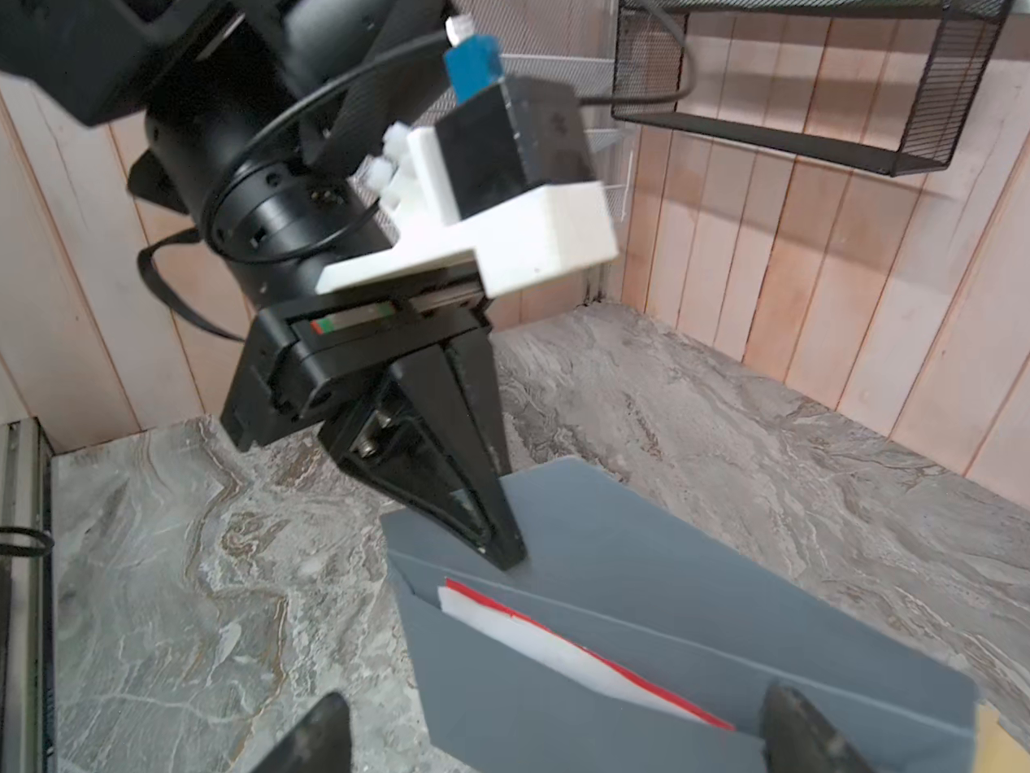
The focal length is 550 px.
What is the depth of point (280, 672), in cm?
34.4
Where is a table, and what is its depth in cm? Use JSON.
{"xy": [745, 453], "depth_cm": 56.6}
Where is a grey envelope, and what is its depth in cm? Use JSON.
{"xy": [619, 574], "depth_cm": 18.1}
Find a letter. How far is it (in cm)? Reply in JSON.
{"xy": [549, 644], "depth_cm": 19.5}
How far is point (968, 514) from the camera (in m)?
0.507
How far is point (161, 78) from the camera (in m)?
0.175
